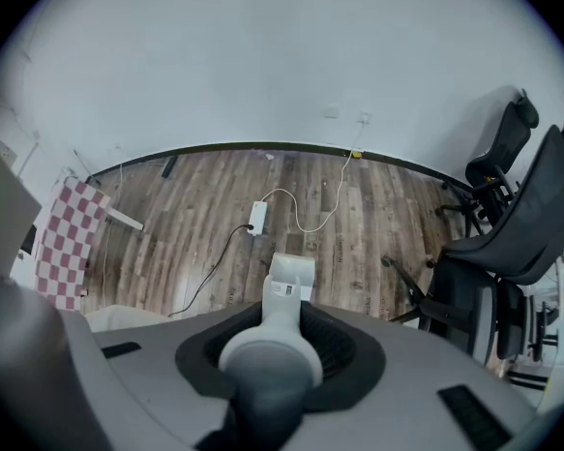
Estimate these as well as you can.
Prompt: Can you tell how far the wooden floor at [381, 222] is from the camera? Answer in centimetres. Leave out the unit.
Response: 86.2

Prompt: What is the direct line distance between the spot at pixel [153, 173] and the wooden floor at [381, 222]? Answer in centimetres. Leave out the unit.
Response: 212.2

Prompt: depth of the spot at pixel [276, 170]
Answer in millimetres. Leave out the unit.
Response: 1063

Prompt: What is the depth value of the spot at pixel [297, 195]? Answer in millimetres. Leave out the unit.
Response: 971

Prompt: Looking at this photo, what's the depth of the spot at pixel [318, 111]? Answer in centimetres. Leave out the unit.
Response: 80.0

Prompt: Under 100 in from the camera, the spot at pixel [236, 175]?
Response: yes

